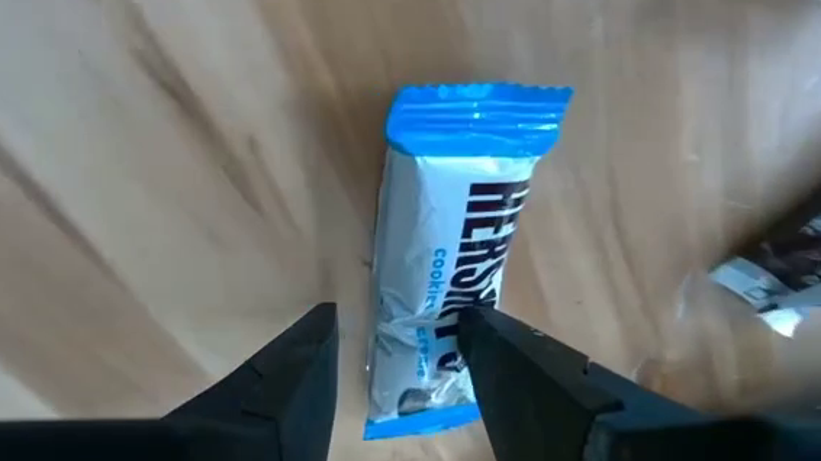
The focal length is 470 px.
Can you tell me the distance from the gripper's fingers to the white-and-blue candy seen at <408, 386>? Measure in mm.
16 mm.
